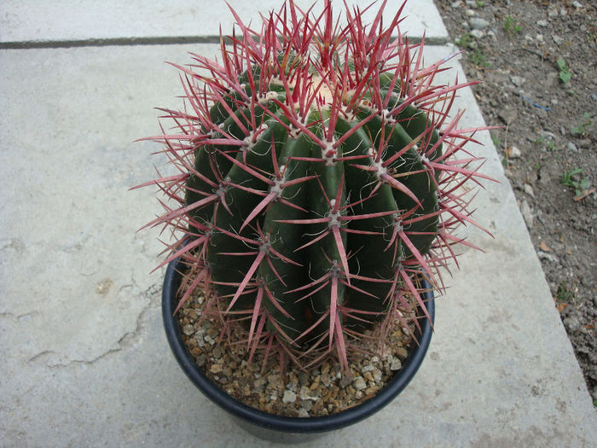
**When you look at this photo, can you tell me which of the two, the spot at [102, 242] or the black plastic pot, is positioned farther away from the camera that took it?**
spot at [102, 242]

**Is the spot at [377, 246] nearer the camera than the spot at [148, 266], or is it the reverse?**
spot at [377, 246]

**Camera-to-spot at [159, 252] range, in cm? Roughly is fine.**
96

